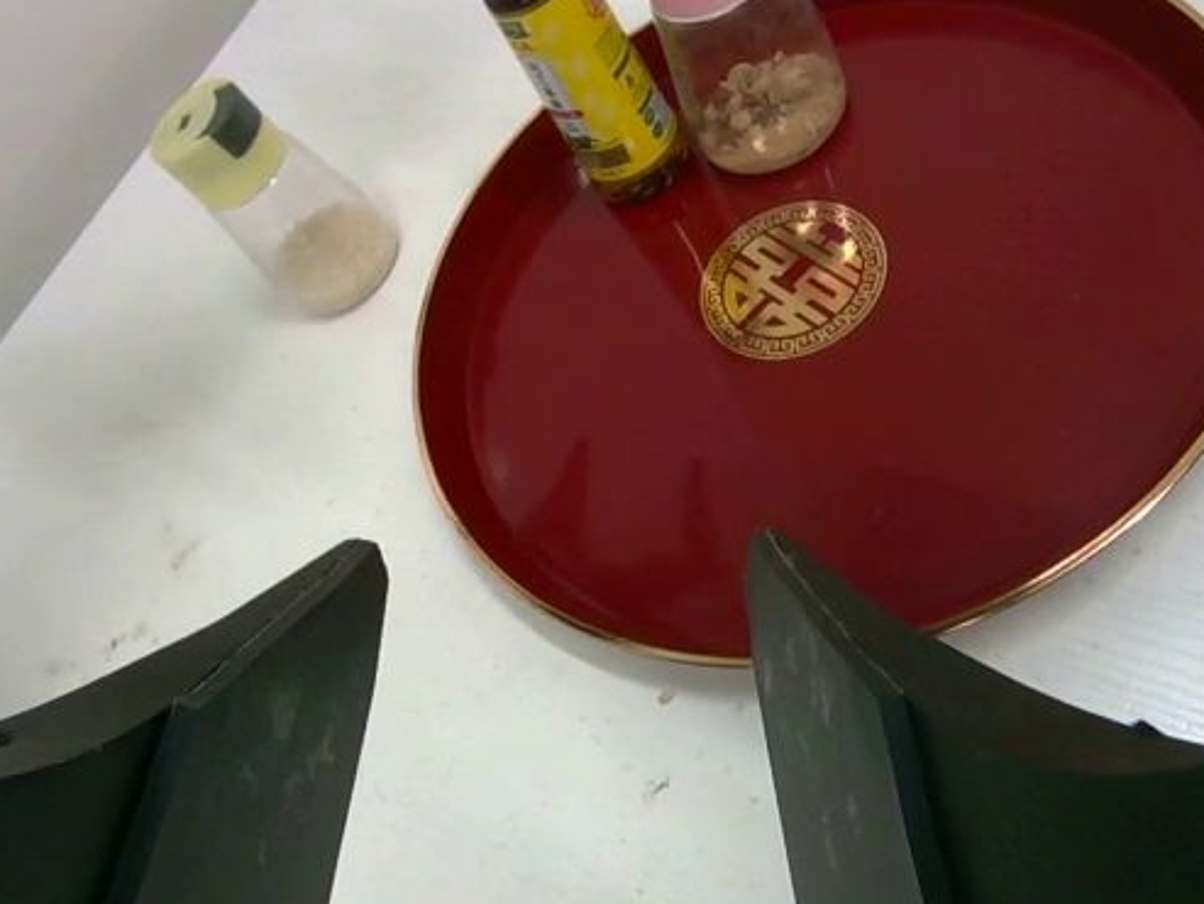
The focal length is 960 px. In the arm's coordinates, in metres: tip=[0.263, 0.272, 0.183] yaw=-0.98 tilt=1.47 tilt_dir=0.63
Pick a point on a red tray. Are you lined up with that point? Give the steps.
Red tray: at (1031, 326)
Going straight down, the gripper lands at: (829, 782)
Error right in the image ≈ 0.087 m
Error up in the image ≈ 0.128 m
Image right, in the arm's axes = (cos(yaw), sin(yaw)) = (cos(-0.98), sin(-0.98)) = (0.557, -0.830)
Image up, in the arm's axes = (-sin(yaw), cos(yaw)) = (0.830, 0.557)
Move = error right × image right + error up × image up = 0.087 × (0.557, -0.830) + 0.128 × (0.830, 0.557) = (0.155, -0.001) m
Goal = tip + move = (0.263, 0.272) + (0.155, -0.001) = (0.418, 0.271) m
Distance to move = √(0.155² + (-0.001)²) = 0.155 m
Lined up (within 0.02 m)? 0.155 ≥ 0.02, so no
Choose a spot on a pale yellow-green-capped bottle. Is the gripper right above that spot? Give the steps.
Pale yellow-green-capped bottle: at (279, 208)
Going straight down, the gripper lands at: (829, 782)
Error right in the image ≈ -0.187 m
Error up in the image ≈ 0.249 m
Image right, in the arm's axes = (cos(yaw), sin(yaw)) = (cos(-0.98), sin(-0.98)) = (0.557, -0.830)
Image up, in the arm's axes = (-sin(yaw), cos(yaw)) = (0.830, 0.557)
Move = error right × image right + error up × image up = -0.187 × (0.557, -0.830) + 0.249 × (0.830, 0.557) = (0.103, 0.294) m
Goal = tip + move = (0.263, 0.272) + (0.103, 0.294) = (0.366, 0.566) m
Distance to move = √(0.103² + 0.294²) = 0.312 m
Lined up (within 0.02 m)? 0.312 ≥ 0.02, so no
